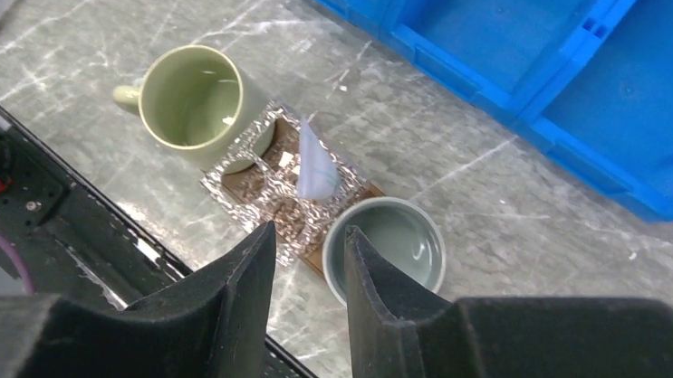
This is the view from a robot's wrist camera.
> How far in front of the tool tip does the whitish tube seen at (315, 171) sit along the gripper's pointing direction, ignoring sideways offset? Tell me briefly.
Around 8.9 cm to go.
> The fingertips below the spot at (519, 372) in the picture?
No.
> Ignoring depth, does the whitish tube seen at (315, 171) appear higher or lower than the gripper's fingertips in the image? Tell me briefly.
The whitish tube seen at (315, 171) is higher in the image.
